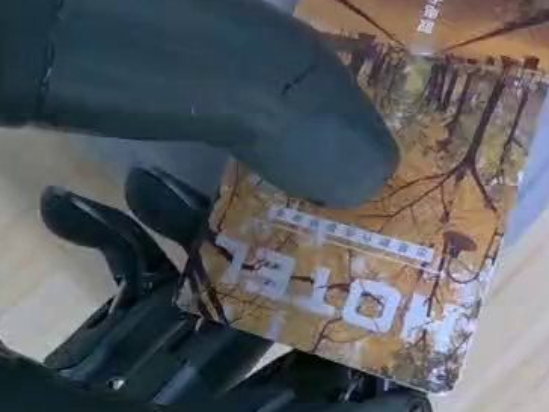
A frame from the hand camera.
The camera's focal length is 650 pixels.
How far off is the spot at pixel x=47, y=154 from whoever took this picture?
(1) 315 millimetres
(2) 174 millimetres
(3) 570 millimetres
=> (2)
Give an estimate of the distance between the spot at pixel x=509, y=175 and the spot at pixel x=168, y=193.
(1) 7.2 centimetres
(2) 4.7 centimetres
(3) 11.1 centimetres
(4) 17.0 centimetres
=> (1)
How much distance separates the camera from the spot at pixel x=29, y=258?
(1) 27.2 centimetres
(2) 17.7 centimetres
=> (2)
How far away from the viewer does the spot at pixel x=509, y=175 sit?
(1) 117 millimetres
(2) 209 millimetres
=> (1)
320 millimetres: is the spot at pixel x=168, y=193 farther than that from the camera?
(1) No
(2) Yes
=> (1)
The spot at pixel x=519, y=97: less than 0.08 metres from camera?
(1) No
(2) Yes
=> (1)
